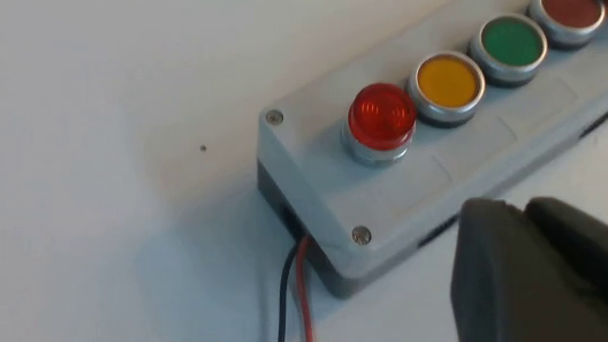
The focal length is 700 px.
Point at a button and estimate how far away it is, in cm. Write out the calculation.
Pixel: (445, 86)
Endpoints: (431, 55), (464, 122)
Apparent size = √((464 - 431)² + (122 - 55)²) = 75 px
Real size ≈ 3.0 cm
Depth = focal length × real size / apparent size = 700 × 3.0 / 75 = 28.0 cm
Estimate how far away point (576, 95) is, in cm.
28.2
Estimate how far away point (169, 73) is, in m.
0.37
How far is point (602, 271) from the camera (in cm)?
9.1
